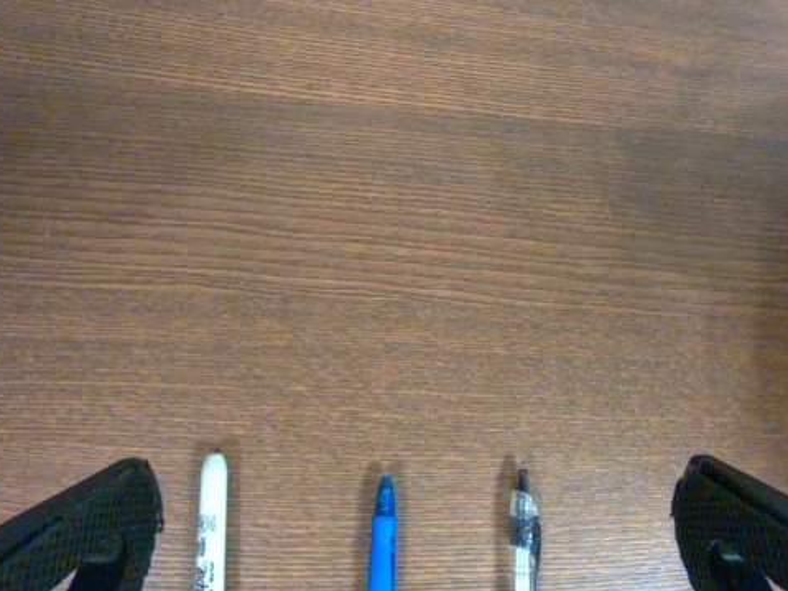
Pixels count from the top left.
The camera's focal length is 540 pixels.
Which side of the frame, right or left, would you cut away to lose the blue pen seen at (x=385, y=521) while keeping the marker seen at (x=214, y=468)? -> right
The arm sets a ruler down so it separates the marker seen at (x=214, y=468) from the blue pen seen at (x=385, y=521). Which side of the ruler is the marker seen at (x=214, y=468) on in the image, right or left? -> left
